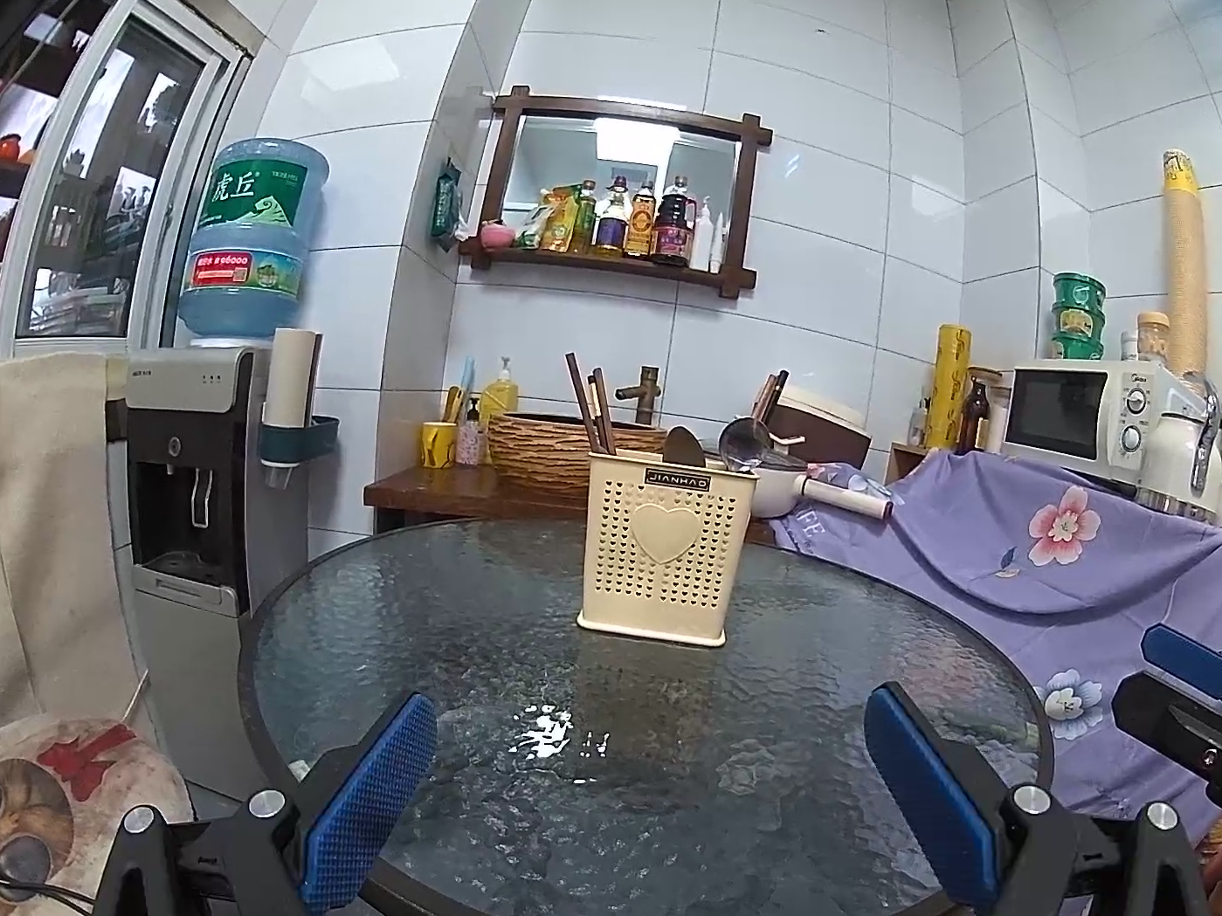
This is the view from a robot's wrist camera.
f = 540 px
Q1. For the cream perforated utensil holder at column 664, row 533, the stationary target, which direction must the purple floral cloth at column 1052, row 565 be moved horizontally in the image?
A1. left

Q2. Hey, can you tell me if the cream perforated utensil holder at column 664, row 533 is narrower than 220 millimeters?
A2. yes

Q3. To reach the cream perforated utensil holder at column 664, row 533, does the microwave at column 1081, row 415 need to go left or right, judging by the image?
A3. left

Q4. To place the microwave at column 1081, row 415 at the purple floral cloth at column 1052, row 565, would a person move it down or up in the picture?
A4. down

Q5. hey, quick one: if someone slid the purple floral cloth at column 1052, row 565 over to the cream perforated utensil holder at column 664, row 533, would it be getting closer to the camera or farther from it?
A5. closer

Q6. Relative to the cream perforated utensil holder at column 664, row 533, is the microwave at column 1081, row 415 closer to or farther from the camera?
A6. farther

